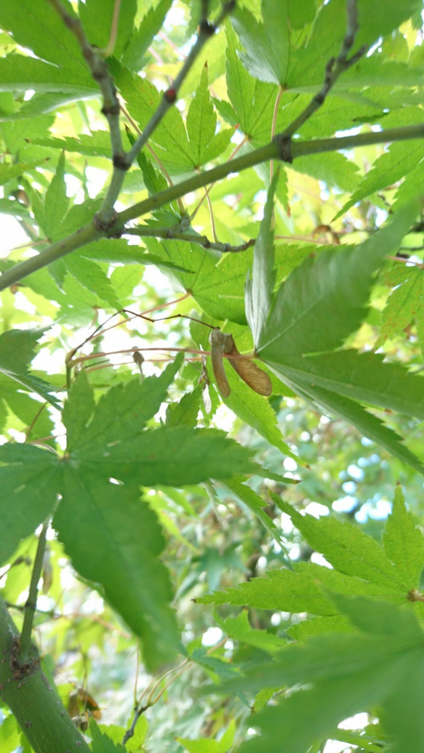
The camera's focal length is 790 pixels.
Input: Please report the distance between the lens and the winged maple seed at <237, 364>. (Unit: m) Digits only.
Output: 0.173
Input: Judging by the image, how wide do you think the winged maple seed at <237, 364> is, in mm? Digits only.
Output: 8
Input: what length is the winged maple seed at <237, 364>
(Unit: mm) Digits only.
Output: 18
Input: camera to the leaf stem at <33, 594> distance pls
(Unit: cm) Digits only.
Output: 16.9
